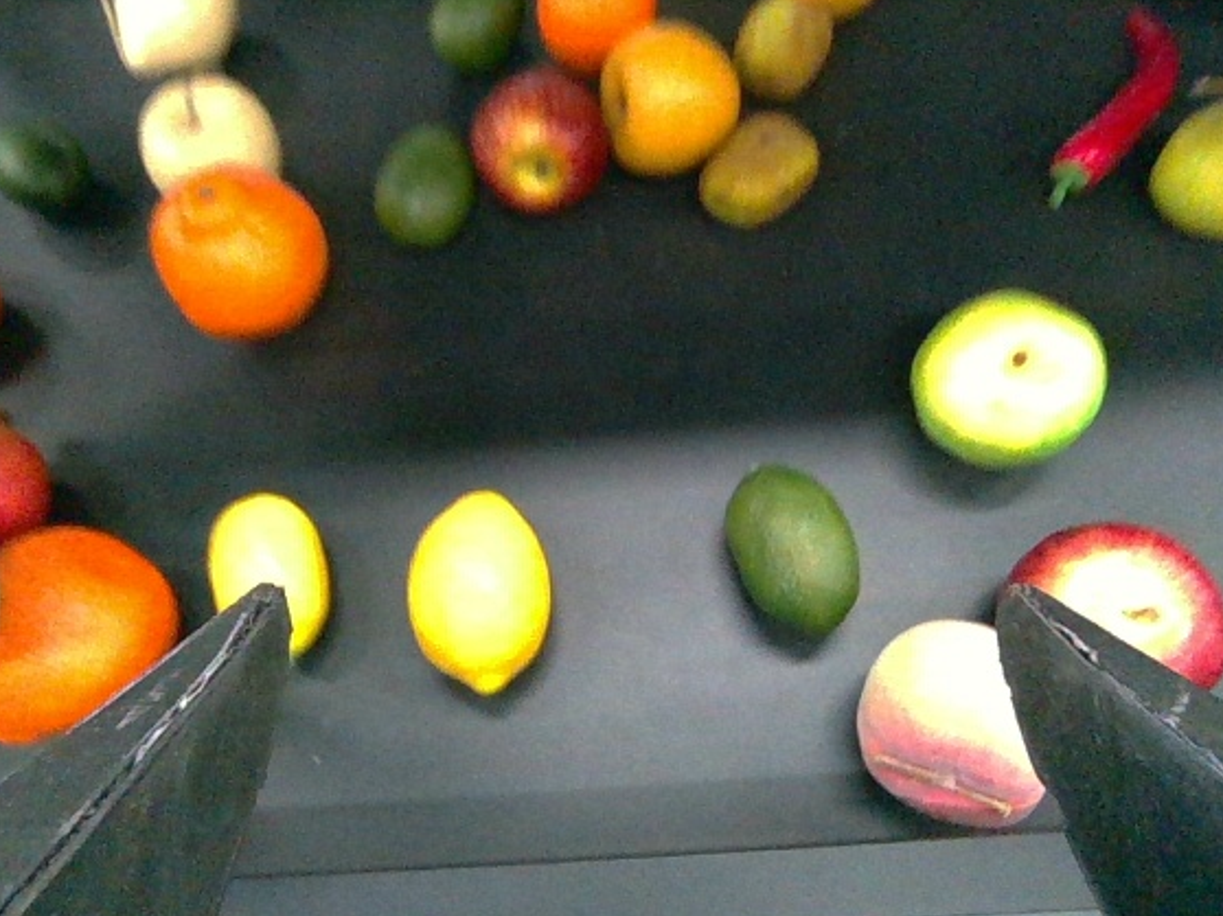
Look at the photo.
In standard pixel coordinates, does the red chili at <1114, 104> have a larger x-coordinate than the dark green fruit at <792, 542>? Format: JSON -> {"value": "yes"}
Looking from the bottom of the picture upward, is the black shelf tier seen earlier than the red chili at <1114, 104>? Format: JSON -> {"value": "yes"}
If something were placed exactly halfway between the red chili at <1114, 104> and the black shelf tier, would it appear to the left of the red chili at <1114, 104>? Format: JSON -> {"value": "yes"}
